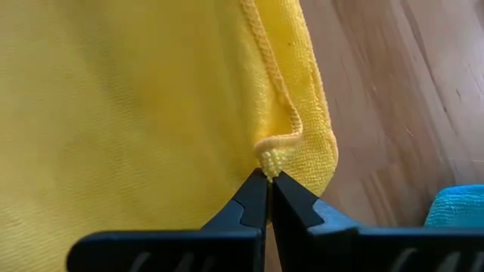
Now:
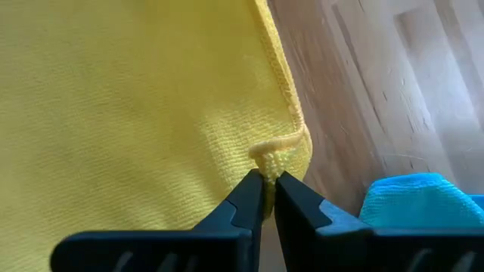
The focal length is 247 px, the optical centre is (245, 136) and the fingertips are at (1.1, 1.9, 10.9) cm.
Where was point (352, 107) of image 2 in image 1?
[418, 108]
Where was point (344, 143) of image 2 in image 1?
[408, 146]
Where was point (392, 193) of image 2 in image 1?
[466, 203]
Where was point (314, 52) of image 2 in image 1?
[378, 48]
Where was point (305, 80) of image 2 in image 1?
[367, 78]
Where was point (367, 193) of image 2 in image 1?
[434, 201]
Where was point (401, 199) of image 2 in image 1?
[477, 210]
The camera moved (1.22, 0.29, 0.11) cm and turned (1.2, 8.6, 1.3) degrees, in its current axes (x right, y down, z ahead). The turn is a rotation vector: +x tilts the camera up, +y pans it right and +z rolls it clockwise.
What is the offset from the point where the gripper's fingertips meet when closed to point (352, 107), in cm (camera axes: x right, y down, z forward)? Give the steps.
In image 1: (418, 108)
Lens distortion: small, but there's too little parallax to triangulate reliably
Depth: about 17.2 cm
Right of the camera = (x - centre x) * depth / focal length = (352 - 245) * 17.2 / 247 = 7.5 cm
Down from the camera = (y - centre y) * depth / focal length = (107 - 136) * 17.2 / 247 = -2.0 cm
From the fingertips = (right, down, depth) - fingertips = (7.5, -2.0, 17.2) - (1.1, 1.9, 10.9) = (6.4, -3.9, 6.3) cm
Between the fingers? no
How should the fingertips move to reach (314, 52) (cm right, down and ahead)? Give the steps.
In image 1: (378, 48)
Lens distortion: small
Corrected for the turn = (378, 48) rotated by (-1.2, -8.6, -1.3) degrees = (331, 57)
Parallax in x = 331 - 314 = 17 px
Pixels from centre = 331 - 245 = 86 px
Depth = (focal length * move right - pixels from centre * move ahead) / parallax = (247 * 1.22 - 86 * 0.11) / 17 = (301.34 - 9.46) / 17 = 291.88 / 17 = 17.2 cm
Right of the camera = (x - centre x) * depth / focal length = (314 - 245) * 17.2 / 247 = 4.8 cm
Down from the camera = (y - centre y) * depth / focal length = (52 - 136) * 17.2 / 247 = -5.8 cm
From the fingertips = (right, down, depth) - fingertips = (4.8, -5.8, 17.2) - (1.1, 1.9, 10.9) = (3.7, -7.7, 6.3) cm
Between the fingers? no
